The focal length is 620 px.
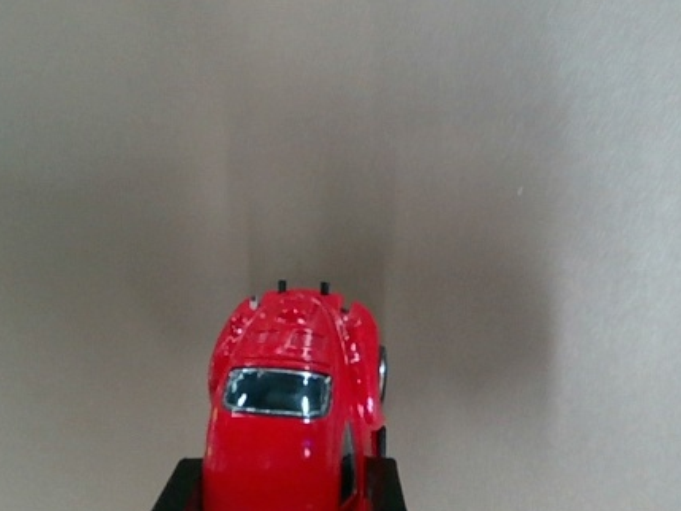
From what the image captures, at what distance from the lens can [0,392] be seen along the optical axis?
0.230 metres

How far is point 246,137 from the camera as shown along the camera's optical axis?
7.38 inches

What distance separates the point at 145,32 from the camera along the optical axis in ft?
0.620

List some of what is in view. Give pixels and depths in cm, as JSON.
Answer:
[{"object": "red beetle toy", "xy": [284, 426], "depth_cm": 13.4}]

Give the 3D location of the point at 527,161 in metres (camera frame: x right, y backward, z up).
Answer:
(0.051, -0.169, 0.026)

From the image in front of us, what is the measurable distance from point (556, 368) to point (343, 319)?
6.7 cm

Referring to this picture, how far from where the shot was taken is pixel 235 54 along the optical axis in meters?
0.184

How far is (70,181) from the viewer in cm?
20.5

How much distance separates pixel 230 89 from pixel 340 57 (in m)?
0.035

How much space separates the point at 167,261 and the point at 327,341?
0.081 metres

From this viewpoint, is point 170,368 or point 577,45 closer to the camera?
point 577,45

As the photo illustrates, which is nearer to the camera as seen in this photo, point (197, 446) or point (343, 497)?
point (343, 497)

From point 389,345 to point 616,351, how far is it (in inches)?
2.53

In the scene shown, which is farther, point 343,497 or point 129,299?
point 129,299

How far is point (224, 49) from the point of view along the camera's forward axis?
0.185m

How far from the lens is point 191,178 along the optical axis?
194 mm

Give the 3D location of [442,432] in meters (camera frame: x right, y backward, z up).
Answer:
(0.031, -0.191, -0.055)

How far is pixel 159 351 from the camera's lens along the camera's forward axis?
0.209 meters
